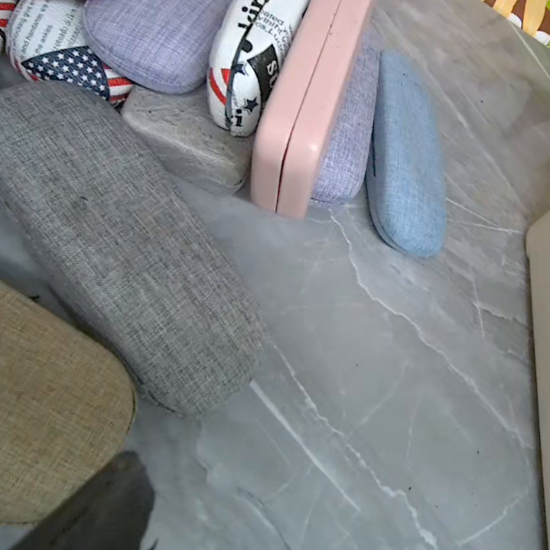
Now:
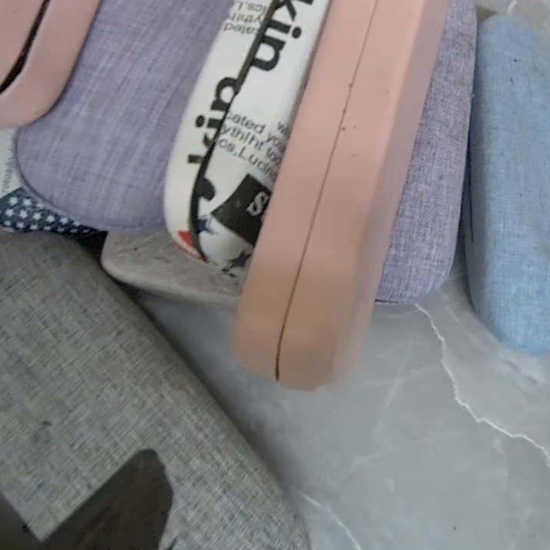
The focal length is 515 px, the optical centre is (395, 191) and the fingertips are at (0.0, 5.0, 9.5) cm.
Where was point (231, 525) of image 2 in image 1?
[218, 290]
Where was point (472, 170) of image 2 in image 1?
[376, 129]
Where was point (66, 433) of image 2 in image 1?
[98, 207]
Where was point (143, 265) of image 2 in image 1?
[154, 122]
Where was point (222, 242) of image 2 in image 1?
[248, 83]
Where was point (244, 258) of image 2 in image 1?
[257, 101]
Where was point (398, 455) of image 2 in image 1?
[317, 310]
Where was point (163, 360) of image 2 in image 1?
[171, 180]
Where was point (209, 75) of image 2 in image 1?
out of view
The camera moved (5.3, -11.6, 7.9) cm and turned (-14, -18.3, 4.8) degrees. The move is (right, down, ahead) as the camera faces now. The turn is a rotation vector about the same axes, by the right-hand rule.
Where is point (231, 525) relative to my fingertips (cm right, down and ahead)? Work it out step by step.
Same point in image 1: (218, 290)
Lens distortion: small
Corrected for the turn = (218, 290) rotated by (14, 18.3, -4.8) degrees = (394, 167)
Parallax in y = 167 − 525 = -358 px
Pixels from centre = 167 − 191 = -24 px
Depth = (focal length × move down − pixels from centre × move ahead) ÷ parallax = (515 × (-11.6) − (-24) × 7.9) ÷ (-358) = (-5974 − (-189.6)) ÷ (-358) = -5784.4 ÷ (-358) = 16.2 cm
Right of the camera ≈ -5.1 cm
Down from the camera ≈ 9.9 cm
From the fingertips = (right, down, depth) − fingertips = (-5.1, 9.9, 16.2) − (0.0, 5.0, 9.5) = (-5.1, 4.9, 6.7) cm
Would closing now pinch that exact spot? no
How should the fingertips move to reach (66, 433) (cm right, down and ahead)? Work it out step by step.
Same point in image 1: (98, 207)
Lens distortion: small
Corrected for the turn = (98, 207) rotated by (14, 18.3, -4.8) degrees = (283, 100)
Parallax in y = 100 − 433 = -333 px
Pixels from centre = 100 − 191 = -91 px
Depth = (focal length × move down − pixels from centre × move ahead) ÷ parallax = (515 × (-11.6) − (-91) × 7.9) ÷ (-333) = (-5974 − (-718.9)) ÷ (-333) = -5255.1 ÷ (-333) = 15.8 cm
Right of the camera ≈ -10.1 cm
Down from the camera ≈ 7.0 cm
From the fingertips = (right, down, depth) − fingertips = (-10.1, 7.0, 15.8) − (0.0, 5.0, 9.5) = (-10.1, 2.0, 6.3) cm
Would closing now pinch that exact spot? no
